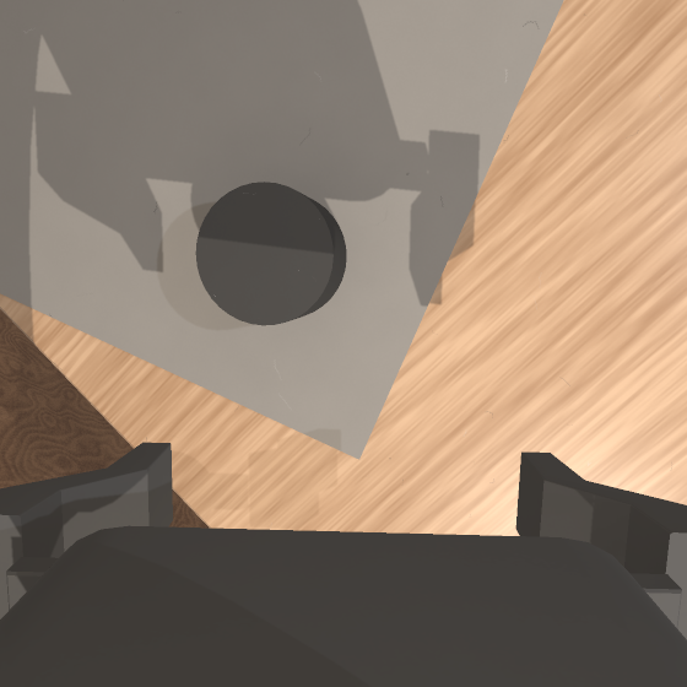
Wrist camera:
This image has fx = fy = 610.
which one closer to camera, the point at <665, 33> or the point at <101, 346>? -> point at <665, 33>
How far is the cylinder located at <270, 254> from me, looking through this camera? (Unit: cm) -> 21.6
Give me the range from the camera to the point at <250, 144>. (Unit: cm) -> 24.4
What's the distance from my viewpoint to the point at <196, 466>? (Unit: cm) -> 26.6
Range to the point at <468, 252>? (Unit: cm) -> 23.7
